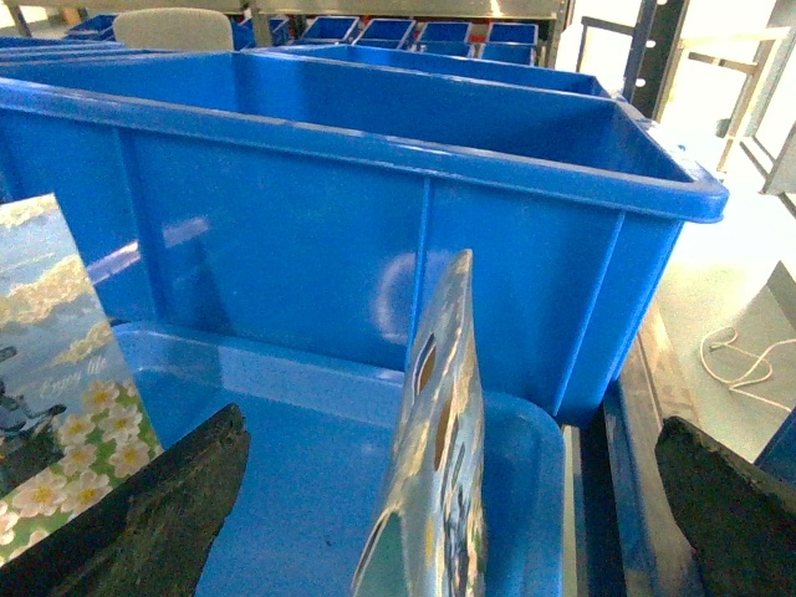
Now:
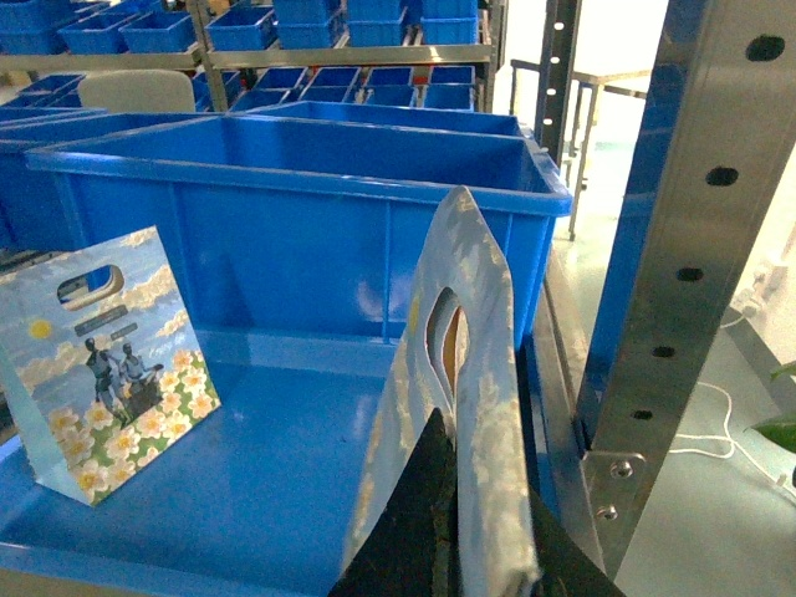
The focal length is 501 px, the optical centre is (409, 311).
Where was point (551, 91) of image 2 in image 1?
[651, 43]
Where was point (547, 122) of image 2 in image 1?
[640, 83]
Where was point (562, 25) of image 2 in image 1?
out of view
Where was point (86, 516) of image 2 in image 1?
out of view
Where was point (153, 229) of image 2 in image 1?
[49, 199]
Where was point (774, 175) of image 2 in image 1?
out of view
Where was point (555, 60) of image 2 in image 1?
[662, 1]
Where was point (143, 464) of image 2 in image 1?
[20, 559]
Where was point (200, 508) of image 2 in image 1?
out of view
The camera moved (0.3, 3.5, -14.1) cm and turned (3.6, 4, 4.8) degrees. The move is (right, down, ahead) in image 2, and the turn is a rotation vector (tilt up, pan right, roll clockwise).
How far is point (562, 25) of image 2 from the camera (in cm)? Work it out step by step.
Same point in image 1: out of view, so can't triangulate
Depth ≈ 76.6 cm
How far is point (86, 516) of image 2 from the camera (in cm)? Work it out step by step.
Same point in image 1: out of view, so can't triangulate
Depth ≈ 31.6 cm
